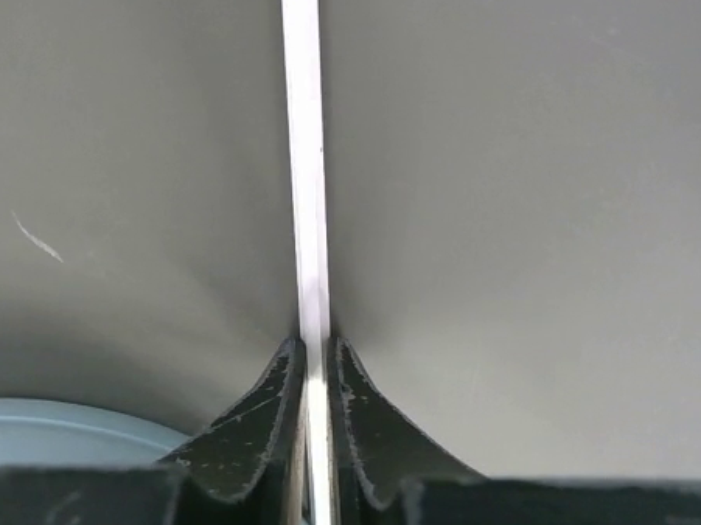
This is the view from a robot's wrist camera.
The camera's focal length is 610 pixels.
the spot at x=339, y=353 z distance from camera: 12.8 centimeters
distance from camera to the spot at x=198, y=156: 12.1 centimeters
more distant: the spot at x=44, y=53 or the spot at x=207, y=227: the spot at x=207, y=227
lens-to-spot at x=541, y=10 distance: 10.7 centimeters
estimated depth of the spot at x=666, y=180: 12.5 centimeters
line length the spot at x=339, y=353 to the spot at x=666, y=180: 7.6 centimeters
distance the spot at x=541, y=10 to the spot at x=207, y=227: 7.8 centimeters
